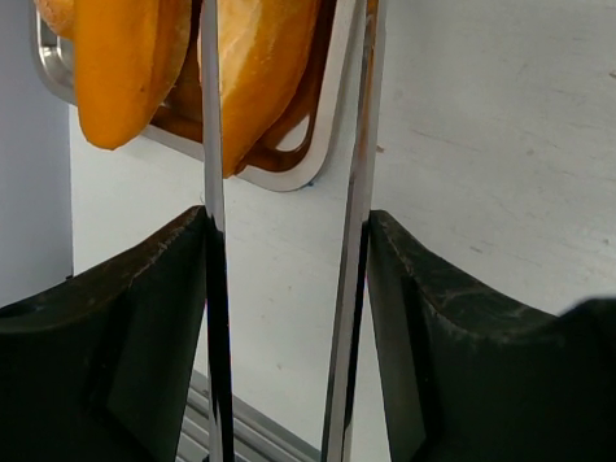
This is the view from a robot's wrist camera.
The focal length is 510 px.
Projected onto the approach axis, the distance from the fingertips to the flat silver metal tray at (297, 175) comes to 3.6 in.
